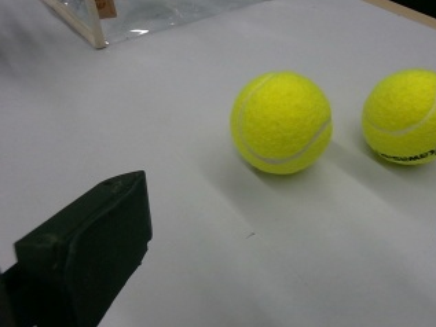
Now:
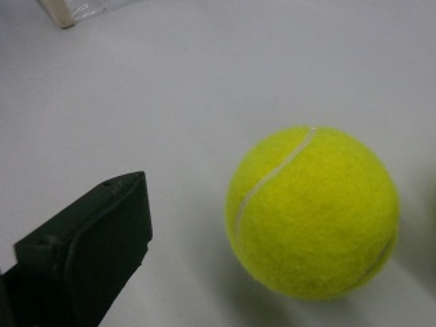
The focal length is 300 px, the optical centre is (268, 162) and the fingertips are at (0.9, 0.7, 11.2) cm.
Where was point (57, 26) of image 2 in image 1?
[92, 48]
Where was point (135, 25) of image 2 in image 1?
[151, 47]
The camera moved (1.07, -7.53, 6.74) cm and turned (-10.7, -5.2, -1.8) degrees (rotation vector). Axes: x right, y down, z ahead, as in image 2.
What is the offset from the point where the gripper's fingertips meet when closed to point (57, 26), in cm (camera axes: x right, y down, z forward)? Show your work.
Match in image 1: (92, 48)
Lens distortion: small
Without the rotation = (92, 48) rotated by (10.7, 5.2, 1.8) degrees = (117, -20)
Parallax in x = 117 - 57 = 60 px
Pixels from centre = 117 - 268 = -151 px
Depth = (focal length · move right - pixels from centre · move ahead) / parallax = (300 · 1.07 - (-151) · 6.74) / 60 = (321 - (-1017.74)) / 60 = 1338.74 / 60 = 22.3 cm
Right of the camera ≈ -15.9 cm
Down from the camera ≈ -10.3 cm
From the fingertips = (right, down, depth) - fingertips = (-15.9, -10.3, 22.3) - (0.9, 0.7, 11.2) = (-16.8, -11.0, 11.1) cm
If I closed now, would that point be between the fingertips? no
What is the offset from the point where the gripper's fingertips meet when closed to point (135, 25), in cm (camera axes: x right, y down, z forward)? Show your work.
Match in image 1: (151, 47)
Lens distortion: small
Without the rotation = (151, 47) rotated by (10.7, 5.2, 1.8) degrees = (177, -22)
Parallax in y = -22 - 25 = -47 px
Pixels from centre = -22 - 162 = -184 px
Depth = (focal length · move down - pixels from centre · move ahead) / parallax = (300 · (-7.53) - (-184) · 6.74) / (-47) = (-2259 - (-1240.16)) / (-47) = -1018.84 / (-47) = 21.7 cm
Right of the camera ≈ -9.7 cm
Down from the camera ≈ -10.1 cm
From the fingertips = (right, down, depth) - fingertips = (-9.7, -10.1, 21.7) - (0.9, 0.7, 11.2) = (-10.6, -10.8, 10.5) cm
If I closed now, would that point be between the fingertips? no
